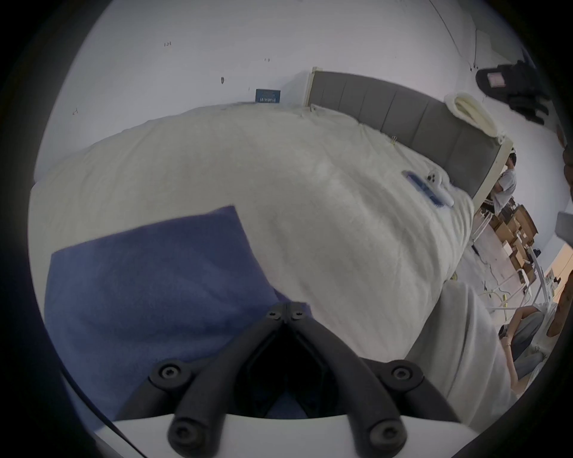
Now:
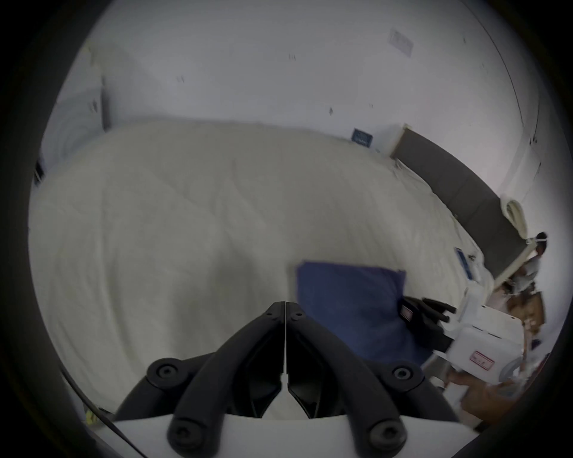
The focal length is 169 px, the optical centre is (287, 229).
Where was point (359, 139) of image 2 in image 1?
[264, 99]
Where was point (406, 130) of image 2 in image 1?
[315, 72]
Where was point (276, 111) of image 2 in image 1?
[166, 102]
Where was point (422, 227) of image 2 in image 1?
[336, 153]
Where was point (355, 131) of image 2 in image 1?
[258, 91]
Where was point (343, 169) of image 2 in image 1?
[215, 126]
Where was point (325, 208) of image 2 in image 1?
[154, 174]
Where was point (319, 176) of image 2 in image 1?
[173, 143]
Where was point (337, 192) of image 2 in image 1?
[187, 150]
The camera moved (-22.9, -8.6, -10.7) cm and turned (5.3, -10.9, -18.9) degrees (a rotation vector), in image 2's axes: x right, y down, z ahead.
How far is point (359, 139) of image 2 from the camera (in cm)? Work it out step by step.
Same point in image 1: (264, 99)
Lens distortion: too large to triangulate
Depth by eye ≈ 107.4 cm
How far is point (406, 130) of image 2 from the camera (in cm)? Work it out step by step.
Same point in image 1: (315, 72)
Lens distortion: too large to triangulate
Depth by eye ≈ 91.3 cm
